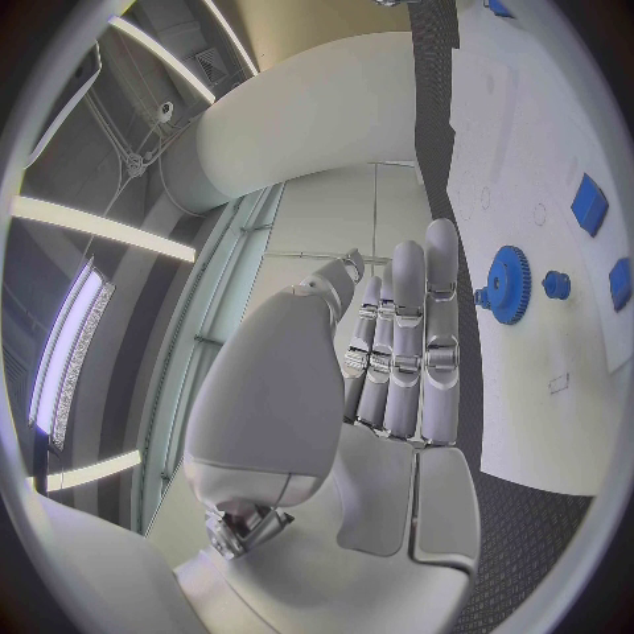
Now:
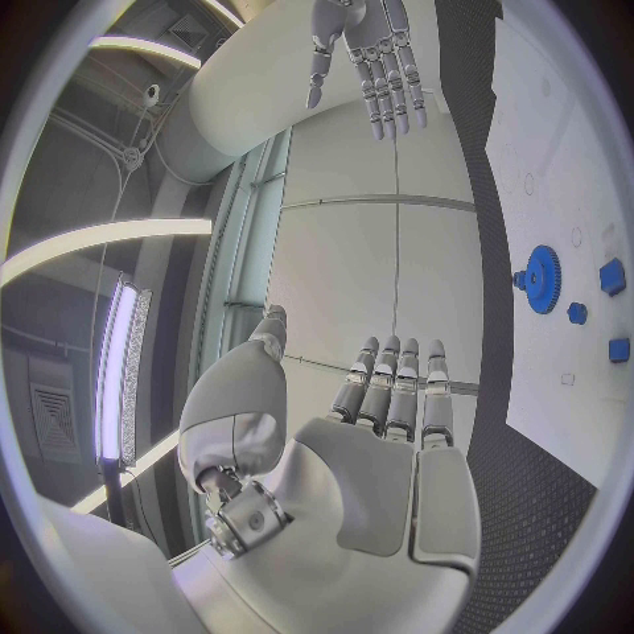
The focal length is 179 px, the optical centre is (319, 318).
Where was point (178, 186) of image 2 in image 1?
[172, 210]
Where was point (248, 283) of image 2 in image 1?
[222, 322]
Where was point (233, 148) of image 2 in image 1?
[229, 188]
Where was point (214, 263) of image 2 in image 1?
[192, 294]
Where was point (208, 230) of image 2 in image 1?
[191, 258]
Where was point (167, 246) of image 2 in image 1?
[149, 262]
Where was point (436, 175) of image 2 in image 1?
[412, 240]
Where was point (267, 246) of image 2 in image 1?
[246, 290]
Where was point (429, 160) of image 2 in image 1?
[407, 226]
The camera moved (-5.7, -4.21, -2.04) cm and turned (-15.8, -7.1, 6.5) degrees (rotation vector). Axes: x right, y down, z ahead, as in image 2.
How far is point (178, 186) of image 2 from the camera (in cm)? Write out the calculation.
Match in image 1: (172, 210)
Lens distortion: too large to triangulate
Estimated depth: about 132.7 cm
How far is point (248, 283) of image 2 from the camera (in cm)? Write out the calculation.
Match in image 1: (222, 322)
Lens distortion: too large to triangulate
Estimated depth: about 177.3 cm
